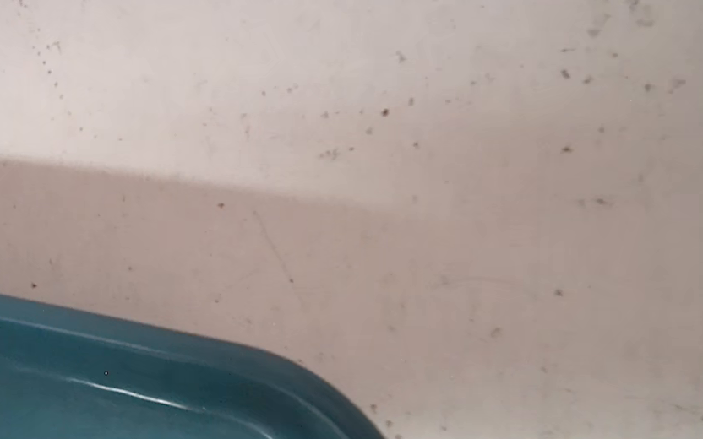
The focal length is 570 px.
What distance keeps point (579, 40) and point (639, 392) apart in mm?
108

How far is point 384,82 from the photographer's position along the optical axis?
21.7cm

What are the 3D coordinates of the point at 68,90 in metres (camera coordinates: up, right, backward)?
(0.046, -0.101, -0.196)

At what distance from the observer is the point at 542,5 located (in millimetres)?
233

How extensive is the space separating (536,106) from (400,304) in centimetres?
7.5

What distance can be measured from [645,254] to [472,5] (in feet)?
0.308

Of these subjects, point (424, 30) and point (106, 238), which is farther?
point (424, 30)

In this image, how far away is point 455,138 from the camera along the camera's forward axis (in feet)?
0.712

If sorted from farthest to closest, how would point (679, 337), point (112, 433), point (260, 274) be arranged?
1. point (679, 337)
2. point (260, 274)
3. point (112, 433)

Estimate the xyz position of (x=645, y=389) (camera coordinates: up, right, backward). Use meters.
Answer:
(-0.051, 0.086, -0.208)

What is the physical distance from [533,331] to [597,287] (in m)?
0.023

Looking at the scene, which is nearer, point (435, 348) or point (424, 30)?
point (435, 348)

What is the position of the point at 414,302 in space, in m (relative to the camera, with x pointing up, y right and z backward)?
(-0.026, 0.019, -0.201)

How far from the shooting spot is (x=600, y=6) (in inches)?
9.31

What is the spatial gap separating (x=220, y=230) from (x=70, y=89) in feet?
0.243

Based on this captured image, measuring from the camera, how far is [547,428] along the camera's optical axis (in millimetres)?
199

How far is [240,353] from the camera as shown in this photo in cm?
12.3

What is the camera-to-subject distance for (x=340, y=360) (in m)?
0.192

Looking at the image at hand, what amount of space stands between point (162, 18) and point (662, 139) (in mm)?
168

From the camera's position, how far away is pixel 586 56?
23.1cm

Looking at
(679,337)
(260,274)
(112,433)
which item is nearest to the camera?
(112,433)

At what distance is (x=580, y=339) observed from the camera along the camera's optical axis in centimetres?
20.8
